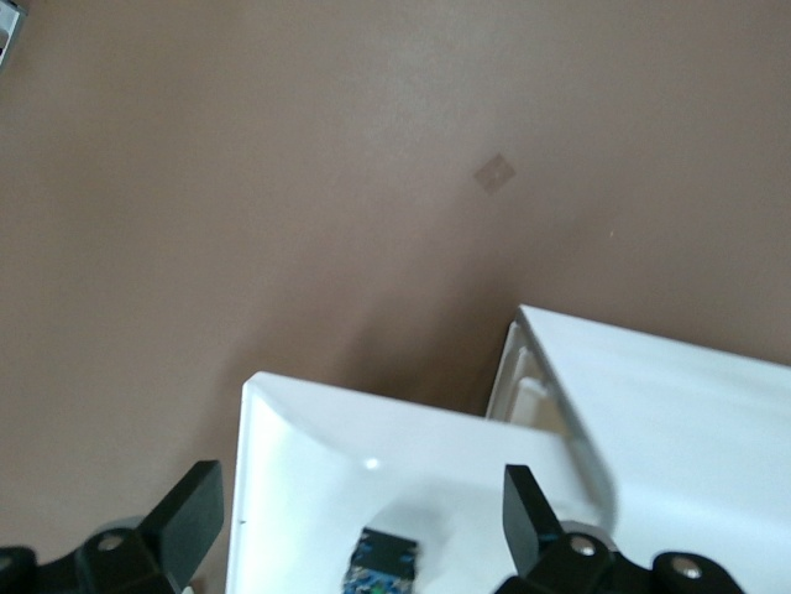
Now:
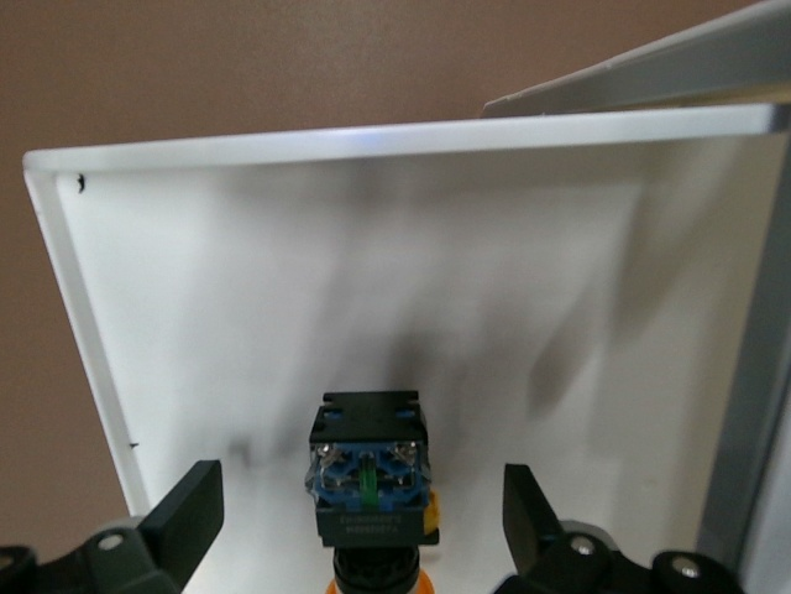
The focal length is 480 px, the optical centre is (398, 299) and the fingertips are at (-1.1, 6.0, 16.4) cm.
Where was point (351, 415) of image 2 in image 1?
[376, 550]
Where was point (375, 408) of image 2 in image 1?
[390, 550]
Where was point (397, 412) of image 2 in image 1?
[401, 556]
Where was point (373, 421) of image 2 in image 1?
[387, 559]
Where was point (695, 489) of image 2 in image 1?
out of view
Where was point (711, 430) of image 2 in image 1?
out of view
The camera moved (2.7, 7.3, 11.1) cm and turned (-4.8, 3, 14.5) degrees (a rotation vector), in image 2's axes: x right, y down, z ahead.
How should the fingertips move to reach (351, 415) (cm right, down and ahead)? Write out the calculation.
Match in image 1: (376, 550)
Lens distortion: small
Without the rotation = (376, 550) rotated by (4.8, -3, -14.5) degrees = (409, 502)
Shift in y = 502 − 415 = 87 px
Pixels from centre = 502 − 299 = 203 px
Depth = (focal length × move down − pixels from centre × move ahead) ÷ shift = (480 × 7.3 − 203 × 11.1) ÷ 87 = (3504 − 2253.3) ÷ 87 = 1250.7 ÷ 87 = 14.4 cm
Right of the camera = (x − centre x) × depth ÷ focal length = (351 − 398) × 14.4 ÷ 480 = -1.4 cm
Down from the camera = (y − centre y) × depth ÷ focal length = (415 − 299) × 14.4 ÷ 480 = 3.5 cm
From the fingertips = (right, down, depth) − fingertips = (-1.4, 3.5, 14.4) − (-1.1, 6.0, 16.4) = (-0.3, -2.5, -2.0) cm
Would closing now pinch that exact spot? no
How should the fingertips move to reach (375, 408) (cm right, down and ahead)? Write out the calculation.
Match in image 1: (390, 550)
Lens distortion: small
Without the rotation = (390, 550) rotated by (4.8, -3, -14.5) degrees = (422, 498)
Shift in y = 498 − 408 = 90 px
Pixels from centre = 498 − 299 = 199 px
Depth = (focal length × move down − pixels from centre × move ahead) ÷ shift = (480 × 7.3 − 199 × 11.1) ÷ 90 = (3504 − 2208.9) ÷ 90 = 1295.1 ÷ 90 = 14.4 cm
Right of the camera = (x − centre x) × depth ÷ focal length = (375 − 398) × 14.4 ÷ 480 = -0.7 cm
Down from the camera = (y − centre y) × depth ÷ focal length = (408 − 299) × 14.4 ÷ 480 = 3.3 cm
From the fingertips = (right, down, depth) − fingertips = (-0.7, 3.3, 14.4) − (-1.1, 6.0, 16.4) = (0.4, -2.7, -2.0) cm
Would closing now pinch that exact spot? no
